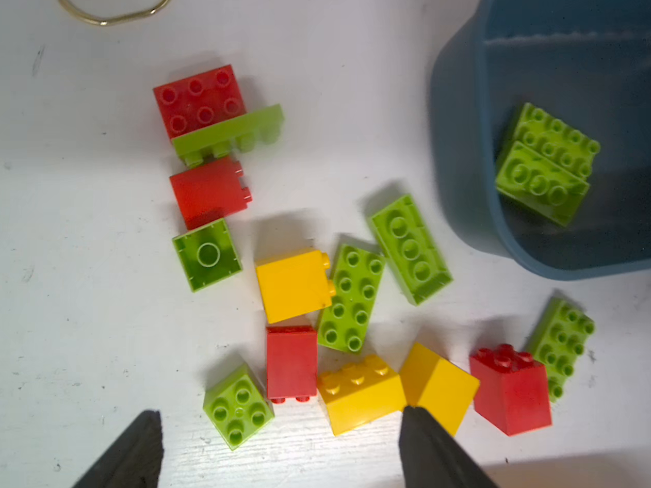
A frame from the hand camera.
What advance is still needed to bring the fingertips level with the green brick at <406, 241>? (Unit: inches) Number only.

5.5

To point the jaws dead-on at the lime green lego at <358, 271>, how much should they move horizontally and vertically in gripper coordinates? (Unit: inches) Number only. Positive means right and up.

2.0, -1.4

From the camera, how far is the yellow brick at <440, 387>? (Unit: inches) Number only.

8.4

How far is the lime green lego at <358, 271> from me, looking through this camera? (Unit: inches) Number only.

9.0

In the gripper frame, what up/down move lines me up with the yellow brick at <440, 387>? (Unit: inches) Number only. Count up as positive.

-3.4

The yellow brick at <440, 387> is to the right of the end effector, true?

yes

